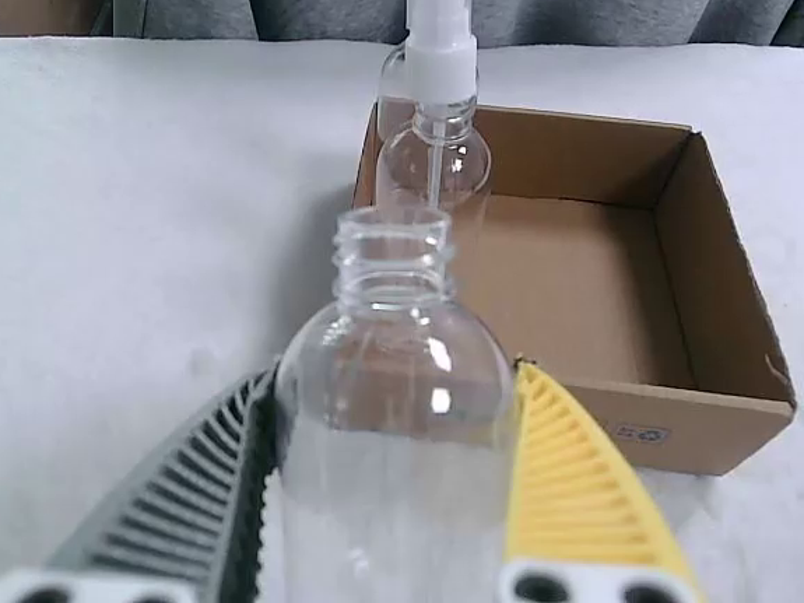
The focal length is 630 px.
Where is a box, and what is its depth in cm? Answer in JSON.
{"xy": [608, 232], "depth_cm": 34.5}
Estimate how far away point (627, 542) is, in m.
0.082
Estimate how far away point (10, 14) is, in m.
1.141
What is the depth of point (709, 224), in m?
0.295
